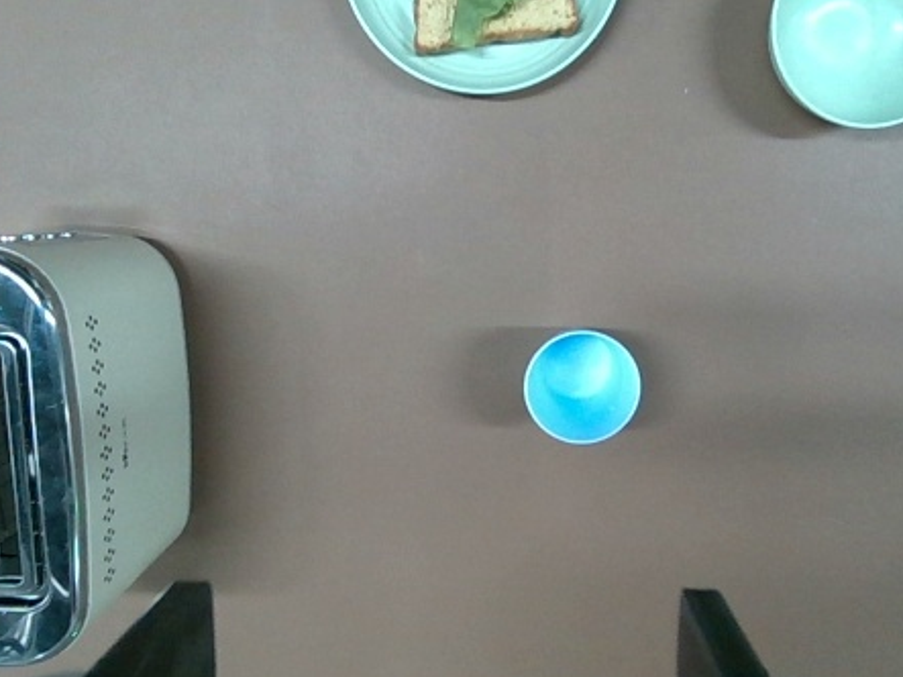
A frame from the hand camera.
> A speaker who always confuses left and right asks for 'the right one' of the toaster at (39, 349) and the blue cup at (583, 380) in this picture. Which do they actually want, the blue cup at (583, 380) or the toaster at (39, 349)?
the toaster
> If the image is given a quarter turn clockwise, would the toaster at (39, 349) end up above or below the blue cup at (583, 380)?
above
